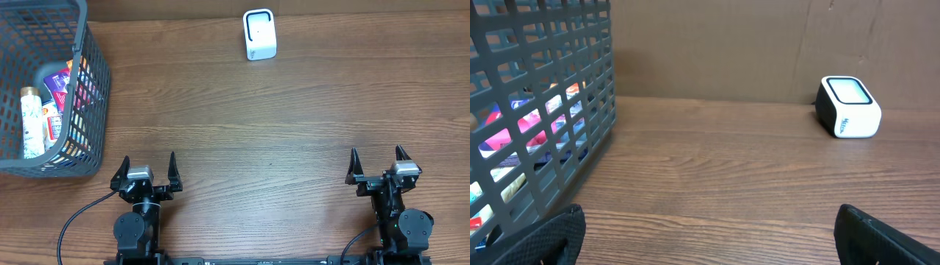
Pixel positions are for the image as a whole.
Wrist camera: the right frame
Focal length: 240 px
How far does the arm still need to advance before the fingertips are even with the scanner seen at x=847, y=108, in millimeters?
350 millimeters
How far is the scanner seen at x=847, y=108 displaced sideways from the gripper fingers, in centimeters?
right: 26.4 centimeters
